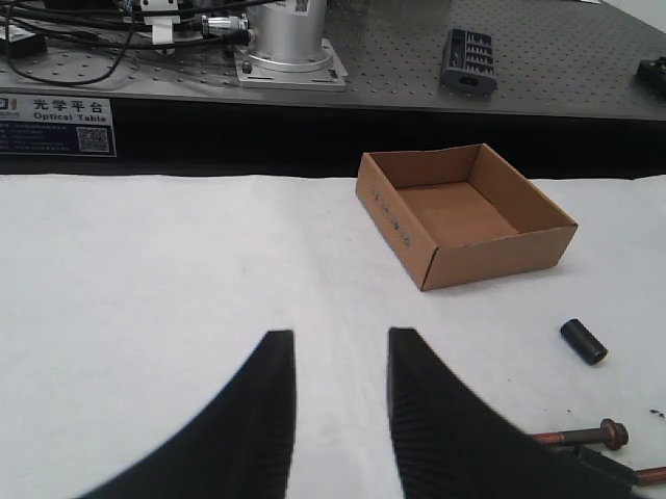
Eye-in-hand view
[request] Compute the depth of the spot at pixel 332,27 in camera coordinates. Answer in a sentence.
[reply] I'd say 30.9 inches.
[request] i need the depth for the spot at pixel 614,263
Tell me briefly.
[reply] 20.1 inches from the camera.
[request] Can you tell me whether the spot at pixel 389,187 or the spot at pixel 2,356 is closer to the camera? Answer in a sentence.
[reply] It looks like the spot at pixel 2,356 is nearer.
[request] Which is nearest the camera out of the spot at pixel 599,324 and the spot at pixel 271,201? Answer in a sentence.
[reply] It looks like the spot at pixel 599,324 is nearer.
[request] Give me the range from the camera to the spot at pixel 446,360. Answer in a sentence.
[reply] I'd estimate 15.3 inches.
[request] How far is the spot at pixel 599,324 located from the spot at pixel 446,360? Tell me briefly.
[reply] Best guess: 5.9 inches.
